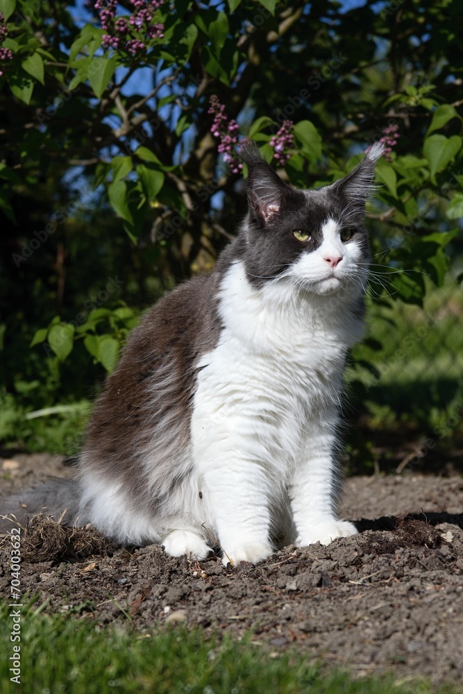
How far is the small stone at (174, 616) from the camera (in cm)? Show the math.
Edge pixels: (165, 619), (186, 615)
Real size ≈ 6.8 cm
Size in the image = √((186 - 165)² + (619 - 615)²) = 21 px
Focal length ≈ 660 px
Distance = focal length × real size / size in the image = 660 × 6.8 / 21 = 213.7 cm
